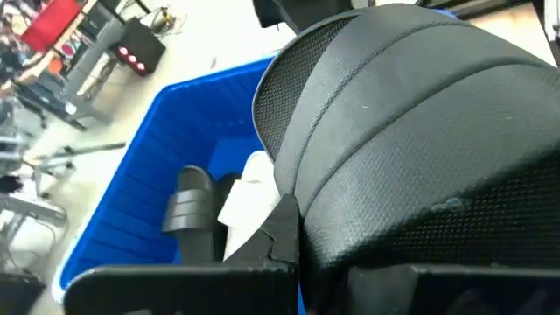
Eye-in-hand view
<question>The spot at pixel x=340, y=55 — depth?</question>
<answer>~9.9 centimetres.</answer>
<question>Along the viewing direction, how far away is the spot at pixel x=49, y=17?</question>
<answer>~265.9 centimetres.</answer>
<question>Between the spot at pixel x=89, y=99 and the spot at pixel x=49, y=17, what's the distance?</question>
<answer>~85.8 centimetres.</answer>
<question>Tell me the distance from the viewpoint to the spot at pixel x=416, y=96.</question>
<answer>~7.5 centimetres.</answer>
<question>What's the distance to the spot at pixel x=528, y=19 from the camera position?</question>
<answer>~51.7 centimetres.</answer>
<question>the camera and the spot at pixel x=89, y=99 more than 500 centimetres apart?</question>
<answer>Nope.</answer>
